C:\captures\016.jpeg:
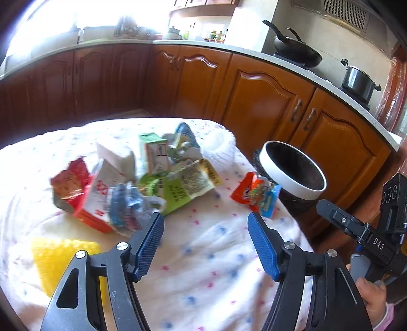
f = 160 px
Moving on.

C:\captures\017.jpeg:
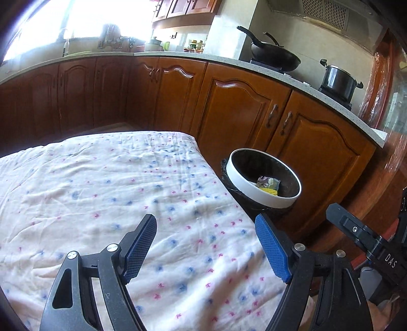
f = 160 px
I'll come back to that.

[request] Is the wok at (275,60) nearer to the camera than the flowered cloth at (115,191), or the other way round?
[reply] the flowered cloth
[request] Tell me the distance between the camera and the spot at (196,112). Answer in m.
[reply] 0.840 m
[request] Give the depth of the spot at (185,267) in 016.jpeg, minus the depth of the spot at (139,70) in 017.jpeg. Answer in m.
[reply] -0.906 m
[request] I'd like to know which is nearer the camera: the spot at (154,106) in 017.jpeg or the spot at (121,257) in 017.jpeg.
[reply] the spot at (121,257) in 017.jpeg
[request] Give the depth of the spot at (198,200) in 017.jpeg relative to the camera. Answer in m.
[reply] 0.284 m
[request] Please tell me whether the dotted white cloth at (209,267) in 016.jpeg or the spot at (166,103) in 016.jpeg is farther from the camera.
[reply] the spot at (166,103) in 016.jpeg
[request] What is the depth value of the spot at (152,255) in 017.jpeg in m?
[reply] 0.179 m
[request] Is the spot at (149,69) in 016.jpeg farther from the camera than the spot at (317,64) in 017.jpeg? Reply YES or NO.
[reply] YES
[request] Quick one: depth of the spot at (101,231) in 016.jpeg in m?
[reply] 0.161 m
